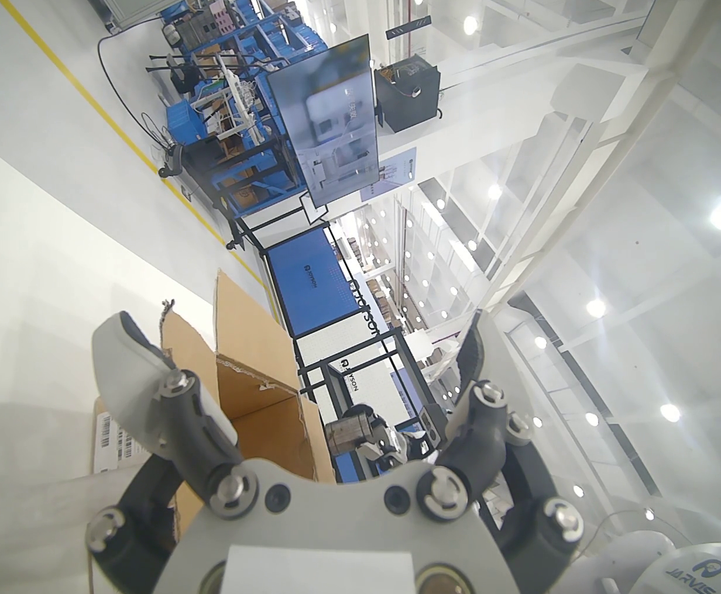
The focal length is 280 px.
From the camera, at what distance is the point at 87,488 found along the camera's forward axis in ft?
0.77

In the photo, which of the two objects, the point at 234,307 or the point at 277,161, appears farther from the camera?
the point at 277,161

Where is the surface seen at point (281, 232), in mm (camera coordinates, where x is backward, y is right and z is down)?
(-4057, -1156, -950)

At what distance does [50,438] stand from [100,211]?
5.207 ft

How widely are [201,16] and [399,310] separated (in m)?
6.68

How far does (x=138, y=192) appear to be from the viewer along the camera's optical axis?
167.6 centimetres

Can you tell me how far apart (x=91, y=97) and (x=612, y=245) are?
9053 mm

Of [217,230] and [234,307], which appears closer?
[234,307]

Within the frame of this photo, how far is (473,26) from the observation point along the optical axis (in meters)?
6.99

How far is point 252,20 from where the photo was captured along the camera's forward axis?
4.08 meters

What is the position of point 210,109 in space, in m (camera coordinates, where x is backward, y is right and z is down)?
(-3.097, -1.745, -2.205)

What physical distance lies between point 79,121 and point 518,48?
209.14 inches

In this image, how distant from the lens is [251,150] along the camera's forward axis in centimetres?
250.6

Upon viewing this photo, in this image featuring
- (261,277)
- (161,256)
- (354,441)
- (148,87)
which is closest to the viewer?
(354,441)

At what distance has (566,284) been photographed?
8.01 metres

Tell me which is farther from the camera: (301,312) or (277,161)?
(301,312)

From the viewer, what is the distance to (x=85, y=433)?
26.1 centimetres

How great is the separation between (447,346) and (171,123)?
6.88 metres

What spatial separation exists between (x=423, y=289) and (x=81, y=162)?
23.723ft

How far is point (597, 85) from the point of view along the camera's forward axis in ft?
12.35

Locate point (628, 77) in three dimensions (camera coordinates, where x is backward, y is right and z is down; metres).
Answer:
(-3.492, 3.499, -2.858)

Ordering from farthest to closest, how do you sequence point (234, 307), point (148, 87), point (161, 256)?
point (148, 87), point (161, 256), point (234, 307)

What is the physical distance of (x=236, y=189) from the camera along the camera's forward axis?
2.82 meters
